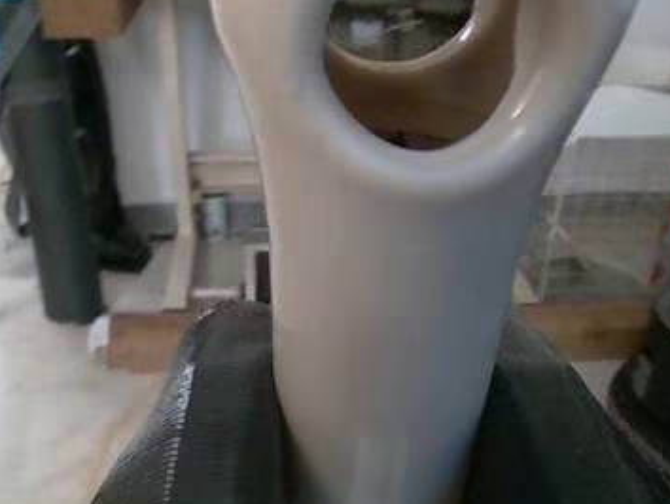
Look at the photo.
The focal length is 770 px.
distance from camera to the spot at pixel (496, 281), in cm? Round it. Tell me briefly.
Answer: Depth: 6 cm.
Are the camera and the spot at pixel (440, 451) separated by more than 6 cm?
Answer: yep
Is the spot at pixel (631, 6) in excess of 12 cm from the lens?
Answer: nope
How far is the spot at pixel (375, 429) from where the picture was taken, in cm? Round it. Answer in a sentence.
Answer: The spot at pixel (375, 429) sits about 7 cm away.
Tell me the distance from the camera to the spot at pixel (305, 503). Use cm. Round it. Tell me briefly.
Answer: Close to 8 cm.
